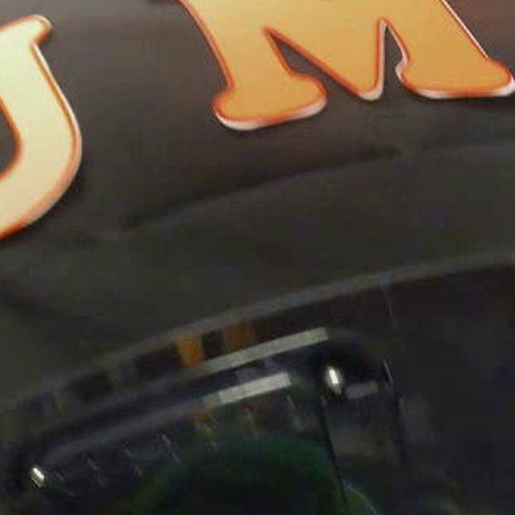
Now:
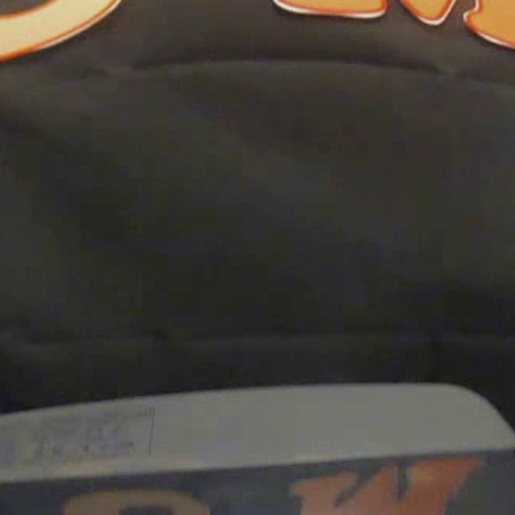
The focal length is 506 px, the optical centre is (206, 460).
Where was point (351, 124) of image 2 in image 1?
[340, 243]
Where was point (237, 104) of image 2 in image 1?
[231, 250]
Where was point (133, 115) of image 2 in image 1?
[142, 282]
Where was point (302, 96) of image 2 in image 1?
[287, 226]
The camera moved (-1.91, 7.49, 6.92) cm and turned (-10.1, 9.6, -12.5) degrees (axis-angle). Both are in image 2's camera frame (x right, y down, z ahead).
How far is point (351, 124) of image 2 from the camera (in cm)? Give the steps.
In image 1: (340, 243)
Lens distortion: too large to triangulate
Depth ≈ 39.5 cm
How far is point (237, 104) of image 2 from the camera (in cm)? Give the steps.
In image 1: (231, 250)
Lens distortion: too large to triangulate
Depth ≈ 38.8 cm
